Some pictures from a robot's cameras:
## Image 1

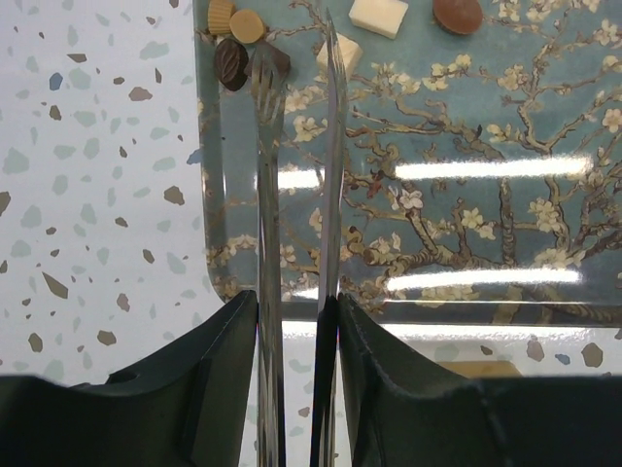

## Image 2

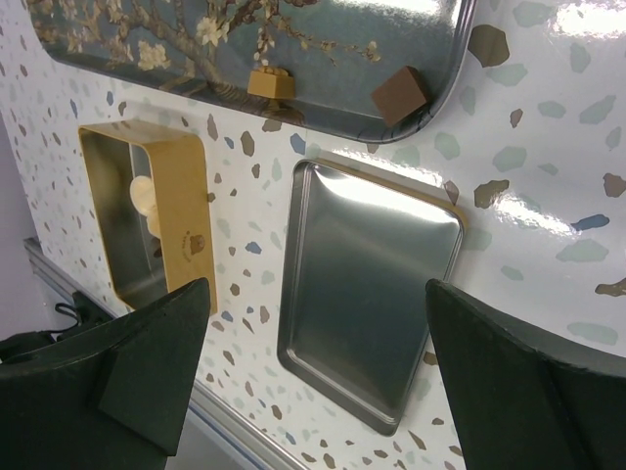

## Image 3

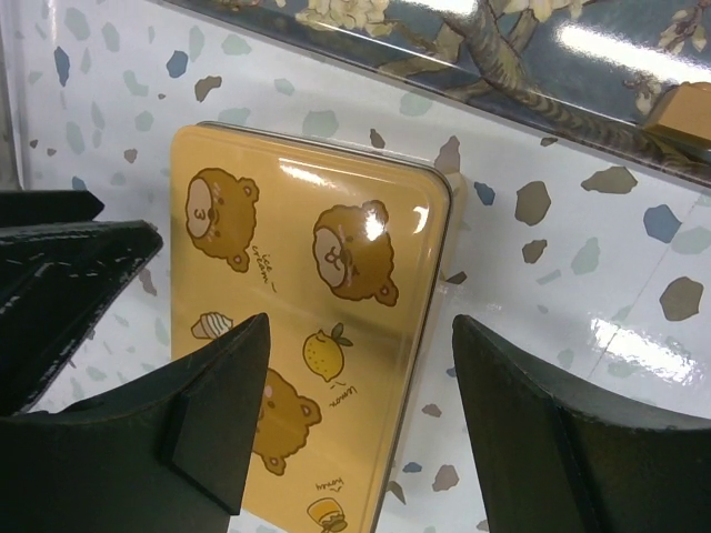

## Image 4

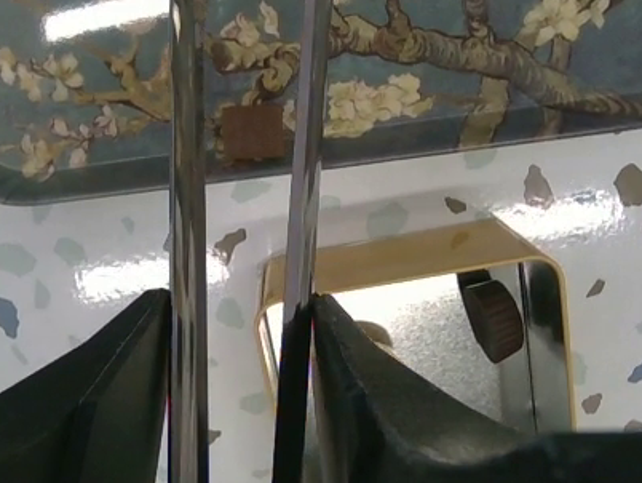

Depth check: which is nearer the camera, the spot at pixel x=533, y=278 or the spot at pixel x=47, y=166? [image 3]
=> The spot at pixel x=533, y=278
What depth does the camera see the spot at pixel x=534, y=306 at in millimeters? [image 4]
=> Approx. 277 millimetres
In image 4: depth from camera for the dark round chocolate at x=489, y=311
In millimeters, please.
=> Approx. 266 millimetres
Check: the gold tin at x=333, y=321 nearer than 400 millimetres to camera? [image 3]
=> Yes
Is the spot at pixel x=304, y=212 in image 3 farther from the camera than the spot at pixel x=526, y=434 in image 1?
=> Yes
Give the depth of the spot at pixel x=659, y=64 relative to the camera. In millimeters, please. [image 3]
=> Approx. 156 millimetres
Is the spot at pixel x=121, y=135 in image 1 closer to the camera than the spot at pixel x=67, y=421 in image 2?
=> No
